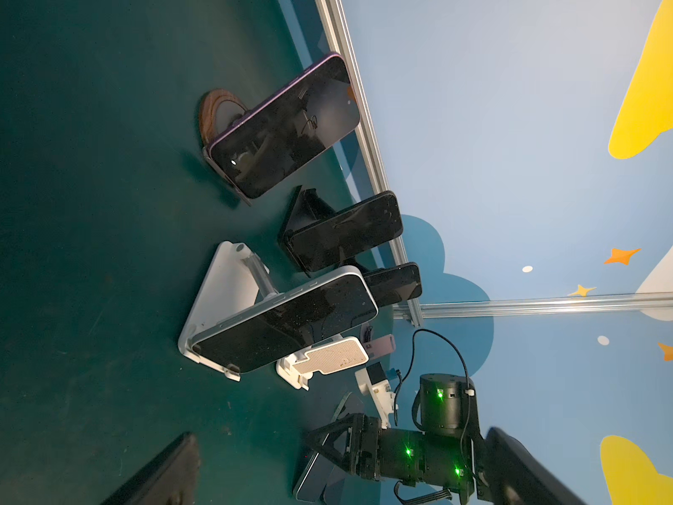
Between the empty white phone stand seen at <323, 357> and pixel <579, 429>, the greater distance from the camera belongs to pixel <579, 429>.
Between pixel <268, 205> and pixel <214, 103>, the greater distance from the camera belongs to pixel <268, 205>.
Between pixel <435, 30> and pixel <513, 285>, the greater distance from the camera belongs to pixel <513, 285>.
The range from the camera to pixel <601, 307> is 77.0 centimetres.
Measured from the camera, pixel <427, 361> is 83.7 centimetres away.
